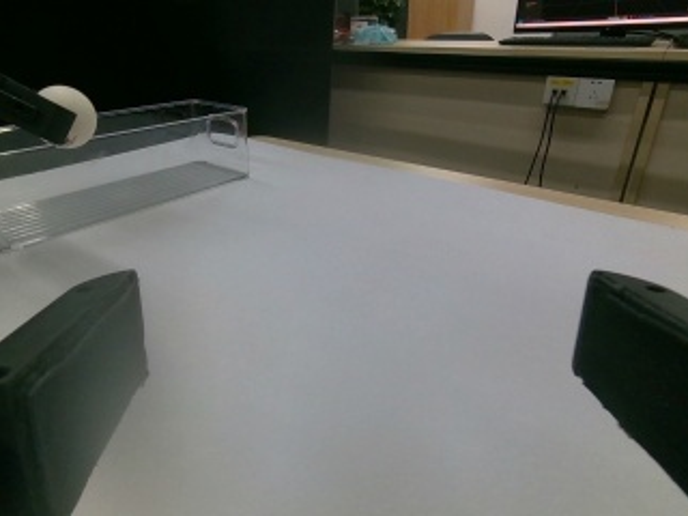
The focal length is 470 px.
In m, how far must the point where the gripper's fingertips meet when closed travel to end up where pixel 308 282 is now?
0.195

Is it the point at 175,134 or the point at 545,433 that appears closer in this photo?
the point at 545,433

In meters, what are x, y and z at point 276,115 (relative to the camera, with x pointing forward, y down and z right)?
(1.129, -0.348, -0.166)

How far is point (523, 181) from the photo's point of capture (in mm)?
1550

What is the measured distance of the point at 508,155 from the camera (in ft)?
5.074

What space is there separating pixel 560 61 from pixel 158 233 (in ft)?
4.459

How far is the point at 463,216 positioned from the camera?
1.342 feet

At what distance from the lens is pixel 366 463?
0.599 ft

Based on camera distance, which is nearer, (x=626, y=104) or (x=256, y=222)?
(x=256, y=222)

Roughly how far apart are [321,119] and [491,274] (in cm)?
102.9

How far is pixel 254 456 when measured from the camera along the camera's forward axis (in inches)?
7.24

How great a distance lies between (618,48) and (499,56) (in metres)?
0.310

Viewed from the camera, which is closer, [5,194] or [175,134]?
[5,194]

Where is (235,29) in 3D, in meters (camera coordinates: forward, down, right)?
(0.971, -0.484, -0.230)

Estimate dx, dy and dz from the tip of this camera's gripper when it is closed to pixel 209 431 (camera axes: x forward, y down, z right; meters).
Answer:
(0.082, 0.067, -0.059)

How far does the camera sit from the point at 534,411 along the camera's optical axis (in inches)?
8.23

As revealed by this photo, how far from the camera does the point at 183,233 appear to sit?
1.227 feet

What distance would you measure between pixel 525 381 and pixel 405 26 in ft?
7.143

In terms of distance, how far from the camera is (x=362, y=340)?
0.252 metres

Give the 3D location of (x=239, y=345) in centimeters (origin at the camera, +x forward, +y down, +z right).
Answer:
(24.7, 4.6, -5.6)

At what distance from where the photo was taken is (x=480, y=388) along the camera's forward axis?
222mm

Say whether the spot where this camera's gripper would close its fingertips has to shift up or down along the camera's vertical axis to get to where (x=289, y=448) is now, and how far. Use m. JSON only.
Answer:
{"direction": "down", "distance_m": 0.071}

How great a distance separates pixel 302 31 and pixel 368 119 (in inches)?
29.00

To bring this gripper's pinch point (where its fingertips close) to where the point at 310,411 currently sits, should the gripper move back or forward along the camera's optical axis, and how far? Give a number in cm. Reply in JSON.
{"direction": "forward", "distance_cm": 9.3}

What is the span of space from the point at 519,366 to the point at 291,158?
1.339ft

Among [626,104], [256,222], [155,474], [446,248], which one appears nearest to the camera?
[155,474]

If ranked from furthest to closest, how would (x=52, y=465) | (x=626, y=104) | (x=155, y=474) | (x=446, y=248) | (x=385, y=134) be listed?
(x=385, y=134) → (x=626, y=104) → (x=446, y=248) → (x=155, y=474) → (x=52, y=465)
